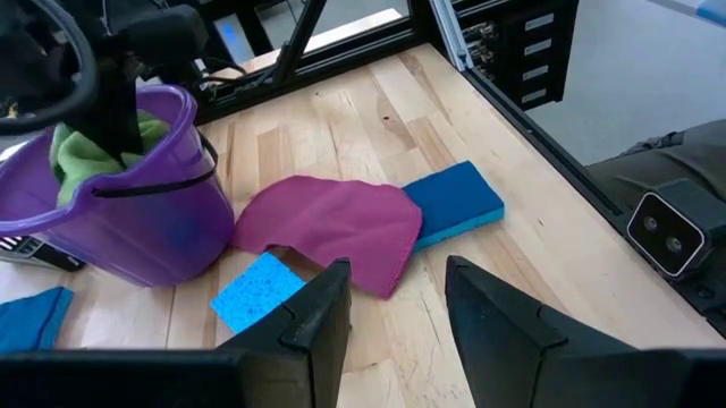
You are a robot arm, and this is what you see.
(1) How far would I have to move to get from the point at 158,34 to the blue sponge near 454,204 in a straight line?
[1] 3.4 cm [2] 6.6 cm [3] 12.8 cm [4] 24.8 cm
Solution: 4
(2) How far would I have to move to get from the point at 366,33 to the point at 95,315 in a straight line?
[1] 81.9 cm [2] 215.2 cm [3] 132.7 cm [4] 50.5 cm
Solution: 4
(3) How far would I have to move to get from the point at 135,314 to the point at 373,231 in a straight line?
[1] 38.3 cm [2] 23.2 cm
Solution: 2
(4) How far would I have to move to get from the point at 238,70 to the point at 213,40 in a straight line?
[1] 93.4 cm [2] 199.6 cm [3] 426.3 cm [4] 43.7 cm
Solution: 4
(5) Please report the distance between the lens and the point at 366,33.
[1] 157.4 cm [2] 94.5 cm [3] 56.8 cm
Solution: 3
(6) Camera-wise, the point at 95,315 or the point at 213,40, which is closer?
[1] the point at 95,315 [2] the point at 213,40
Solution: 1
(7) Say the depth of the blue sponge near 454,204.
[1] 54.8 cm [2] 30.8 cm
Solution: 2
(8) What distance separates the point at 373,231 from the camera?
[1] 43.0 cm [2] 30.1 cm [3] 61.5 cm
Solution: 2
